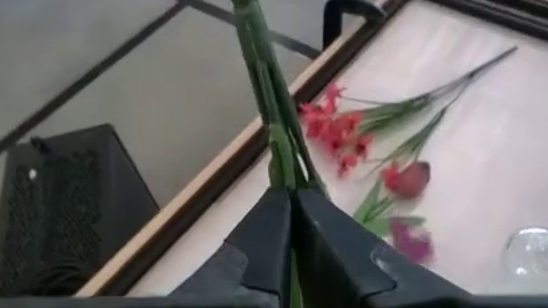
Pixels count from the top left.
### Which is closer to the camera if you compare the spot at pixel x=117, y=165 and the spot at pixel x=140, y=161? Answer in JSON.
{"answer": "spot at pixel x=117, y=165"}

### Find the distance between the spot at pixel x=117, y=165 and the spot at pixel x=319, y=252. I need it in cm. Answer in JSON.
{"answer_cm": 91.5}

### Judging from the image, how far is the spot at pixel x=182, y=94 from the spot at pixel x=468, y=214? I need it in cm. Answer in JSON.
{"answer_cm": 145.4}

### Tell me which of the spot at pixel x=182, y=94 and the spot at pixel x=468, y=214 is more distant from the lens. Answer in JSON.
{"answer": "spot at pixel x=182, y=94"}

